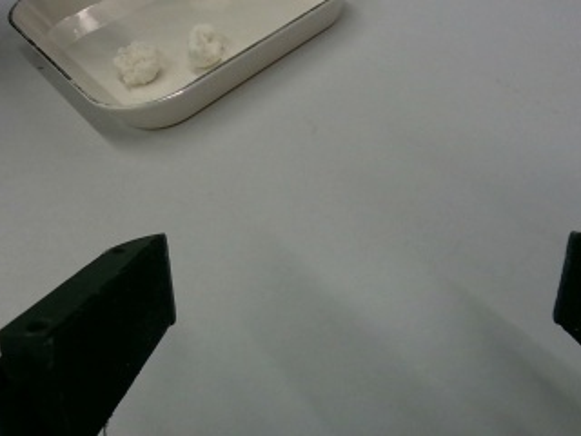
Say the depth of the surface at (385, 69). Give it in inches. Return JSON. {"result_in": 7}
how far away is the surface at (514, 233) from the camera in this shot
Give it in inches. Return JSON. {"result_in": 5}
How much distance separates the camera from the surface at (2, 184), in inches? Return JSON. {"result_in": 7}
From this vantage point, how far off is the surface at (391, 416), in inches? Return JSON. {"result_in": 4}
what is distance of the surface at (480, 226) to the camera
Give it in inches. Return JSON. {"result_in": 5}
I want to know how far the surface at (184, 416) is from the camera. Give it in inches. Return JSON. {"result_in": 4}
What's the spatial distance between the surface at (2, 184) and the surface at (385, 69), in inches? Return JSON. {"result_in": 7}
